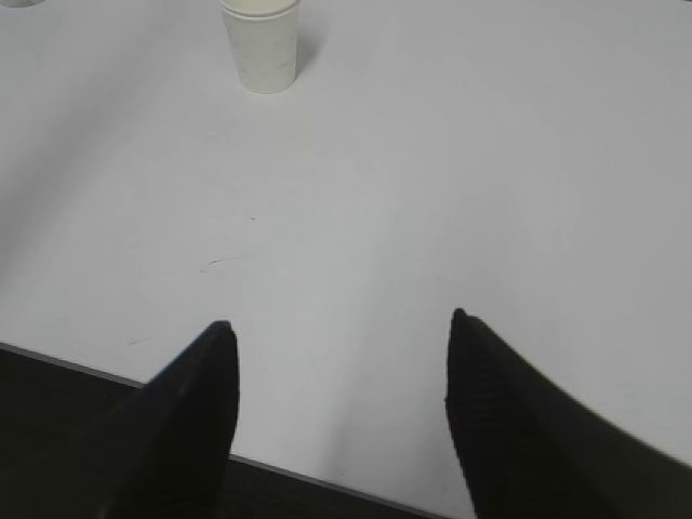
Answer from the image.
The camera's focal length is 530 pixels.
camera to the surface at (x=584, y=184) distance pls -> roughly 44.7 centimetres
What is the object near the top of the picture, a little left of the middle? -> It is a cream-white cup, partly cut off by the top edge.
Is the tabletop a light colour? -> Yes, the tabletop is white or pale grey.
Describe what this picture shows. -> A robot gripper's two dark fingers reach over a mostly bare white table with a pale cup near the top and a bit of another object cut off in the top left corner.
